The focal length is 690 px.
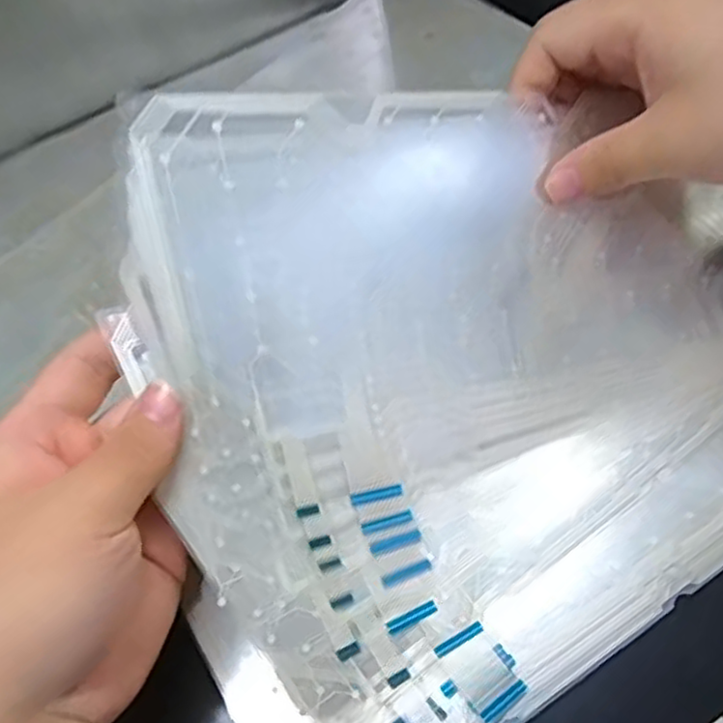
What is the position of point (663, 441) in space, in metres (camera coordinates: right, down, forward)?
(0.129, 0.034, 0.278)

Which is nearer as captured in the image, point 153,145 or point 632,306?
point 153,145

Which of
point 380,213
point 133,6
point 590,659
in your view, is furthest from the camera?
point 133,6

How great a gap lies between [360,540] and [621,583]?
0.347 feet

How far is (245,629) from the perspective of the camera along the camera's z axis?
248 mm

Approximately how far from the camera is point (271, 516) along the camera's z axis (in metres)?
0.259

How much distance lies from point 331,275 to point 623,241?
136 millimetres

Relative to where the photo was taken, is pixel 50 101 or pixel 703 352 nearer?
pixel 703 352

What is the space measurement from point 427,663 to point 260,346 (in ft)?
0.441

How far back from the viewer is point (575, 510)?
0.267 m

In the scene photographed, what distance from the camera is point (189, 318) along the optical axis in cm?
26.2

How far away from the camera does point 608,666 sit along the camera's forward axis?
243mm

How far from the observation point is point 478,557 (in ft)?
0.864

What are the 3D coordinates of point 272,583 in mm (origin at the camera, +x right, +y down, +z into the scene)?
(-33, 83, 254)

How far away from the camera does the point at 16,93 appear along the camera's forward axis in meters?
0.425

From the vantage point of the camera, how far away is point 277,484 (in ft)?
0.858

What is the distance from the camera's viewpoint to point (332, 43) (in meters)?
0.436

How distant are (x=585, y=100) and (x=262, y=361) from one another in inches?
7.03

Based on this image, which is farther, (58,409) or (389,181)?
(389,181)

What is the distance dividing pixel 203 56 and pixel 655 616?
1.304ft

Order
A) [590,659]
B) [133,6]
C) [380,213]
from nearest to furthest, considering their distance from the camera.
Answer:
[590,659]
[380,213]
[133,6]

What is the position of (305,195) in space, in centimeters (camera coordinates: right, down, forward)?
(-1.8, -5.8, 27.1)

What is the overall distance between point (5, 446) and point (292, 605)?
106mm
